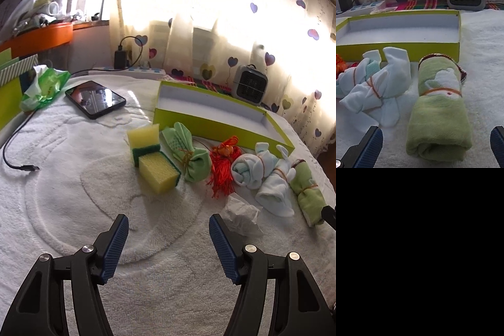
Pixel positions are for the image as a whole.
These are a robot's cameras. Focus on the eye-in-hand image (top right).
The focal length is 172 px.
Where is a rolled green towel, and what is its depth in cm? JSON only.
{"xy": [439, 114], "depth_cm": 13.5}
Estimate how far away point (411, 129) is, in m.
0.130
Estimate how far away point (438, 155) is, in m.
0.128
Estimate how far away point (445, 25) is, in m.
0.352
